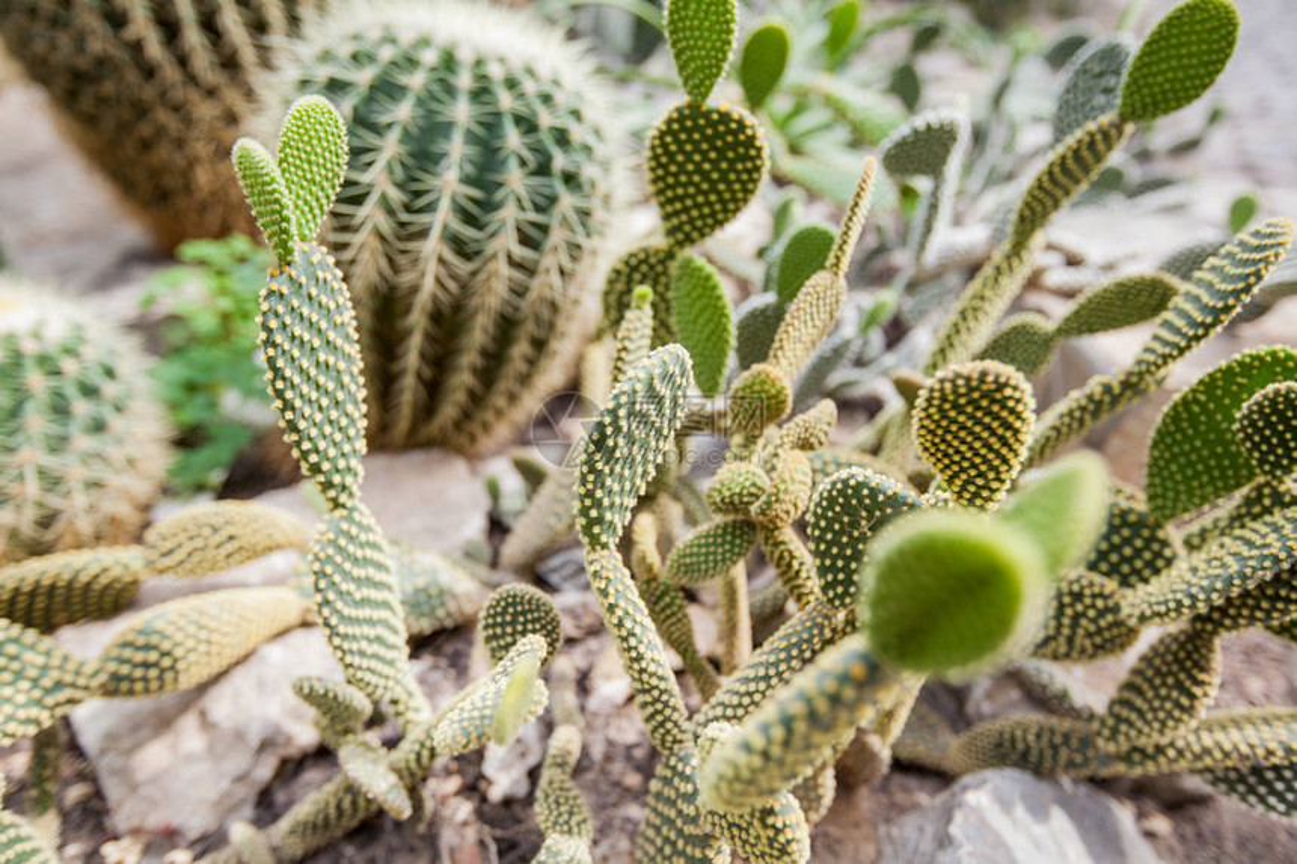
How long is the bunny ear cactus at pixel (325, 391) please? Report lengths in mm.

253 millimetres

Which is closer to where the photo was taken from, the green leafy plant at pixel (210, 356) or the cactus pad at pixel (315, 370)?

the cactus pad

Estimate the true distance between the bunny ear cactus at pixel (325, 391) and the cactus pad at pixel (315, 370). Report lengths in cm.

1.1 centimetres

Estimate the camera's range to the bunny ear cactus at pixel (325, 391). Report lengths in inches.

16.0 inches

